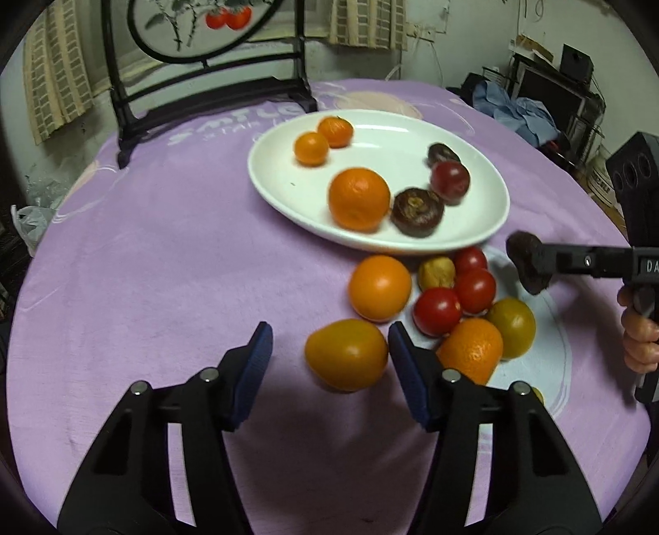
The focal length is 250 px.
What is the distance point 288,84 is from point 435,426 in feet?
1.66

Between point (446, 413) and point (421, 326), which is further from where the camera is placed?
point (421, 326)

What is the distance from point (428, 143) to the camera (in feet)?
0.94

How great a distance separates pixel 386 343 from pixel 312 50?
1.14m

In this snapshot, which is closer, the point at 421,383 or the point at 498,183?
the point at 421,383

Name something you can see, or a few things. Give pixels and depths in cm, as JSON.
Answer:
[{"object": "orange fruit", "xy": [347, 354], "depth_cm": 10.7}, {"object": "counter", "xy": [165, 268], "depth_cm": 16.7}]

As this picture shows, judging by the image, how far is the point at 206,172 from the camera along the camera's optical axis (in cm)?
25.0

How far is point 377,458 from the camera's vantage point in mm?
99

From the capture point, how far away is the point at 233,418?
0.199ft

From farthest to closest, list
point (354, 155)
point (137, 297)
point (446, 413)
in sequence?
1. point (354, 155)
2. point (137, 297)
3. point (446, 413)

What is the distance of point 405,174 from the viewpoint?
24.8 cm

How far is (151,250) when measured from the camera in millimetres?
177

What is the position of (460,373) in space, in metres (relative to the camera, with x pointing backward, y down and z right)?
(-0.074, 0.040, 0.046)

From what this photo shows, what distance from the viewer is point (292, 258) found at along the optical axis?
179 mm

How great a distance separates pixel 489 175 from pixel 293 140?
0.22 meters

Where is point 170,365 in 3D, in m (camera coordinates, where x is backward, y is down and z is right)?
(-0.123, 0.064, -0.097)

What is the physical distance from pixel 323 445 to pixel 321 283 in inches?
3.98

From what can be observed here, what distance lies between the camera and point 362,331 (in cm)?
11.5
